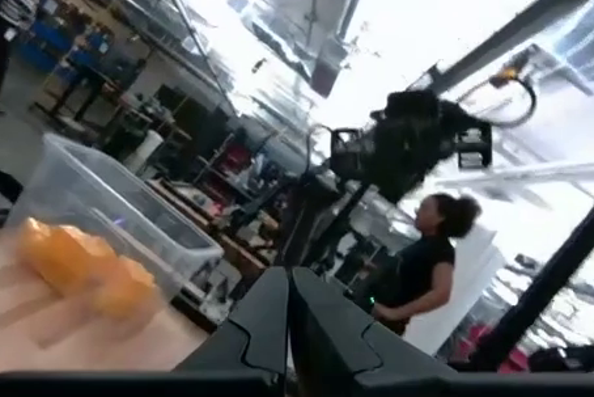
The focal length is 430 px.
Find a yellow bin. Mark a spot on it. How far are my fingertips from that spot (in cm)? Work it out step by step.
Where the fingertips would meet: at (290, 288), depth ~ 11.0 cm
Yellow bin: at (111, 211), depth ~ 50.5 cm
Ahead = object depth - fingertip depth = 50.5 - 11.0 = 39.5 cm
Right of the fingertips ~ -17.6 cm
Down from the fingertips ~ -2.3 cm
Distance = sqrt(ahead**2 + right**2 + down**2) = sqrt(39.5**2 + (-17.6)**2 + (-2.3)**2) = 43.3 cm
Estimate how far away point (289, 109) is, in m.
5.02
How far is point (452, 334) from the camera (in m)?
4.74
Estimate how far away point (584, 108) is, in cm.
306.8
